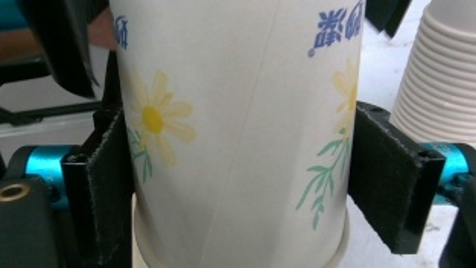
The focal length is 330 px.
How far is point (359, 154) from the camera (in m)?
0.10
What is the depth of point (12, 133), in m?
1.35
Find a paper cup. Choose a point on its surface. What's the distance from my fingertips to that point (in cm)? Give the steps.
Where the fingertips would meet: pixel (237, 160), depth: about 11.2 cm
Paper cup: pixel (239, 29), depth: about 6.4 cm
Forward = object depth - fingertip depth = 6.4 - 11.2 = -4.8 cm
Right of the fingertips: about -0.3 cm
Down from the fingertips: about -2.8 cm
Distance = sqrt(forward^2 + right^2 + down^2) = sqrt((-4.8)^2 + (-0.3)^2 + (-2.8)^2) = 5.6 cm
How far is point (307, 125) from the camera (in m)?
0.07
